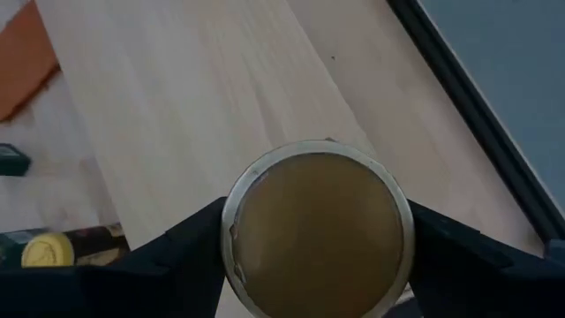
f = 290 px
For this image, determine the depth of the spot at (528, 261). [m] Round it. It's about 0.06 meters away.
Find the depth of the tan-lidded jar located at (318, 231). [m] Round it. It's roughly 0.08 meters from the lens.
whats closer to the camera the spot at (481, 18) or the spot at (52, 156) The spot at (481, 18) is nearer the lens.
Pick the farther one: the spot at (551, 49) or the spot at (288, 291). It's the spot at (551, 49).
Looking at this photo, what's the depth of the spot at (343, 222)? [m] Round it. Looks like 0.08 meters.
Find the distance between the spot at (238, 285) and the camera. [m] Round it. Around 0.08 meters.
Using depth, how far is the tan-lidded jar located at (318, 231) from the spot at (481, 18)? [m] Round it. Around 0.38 meters.
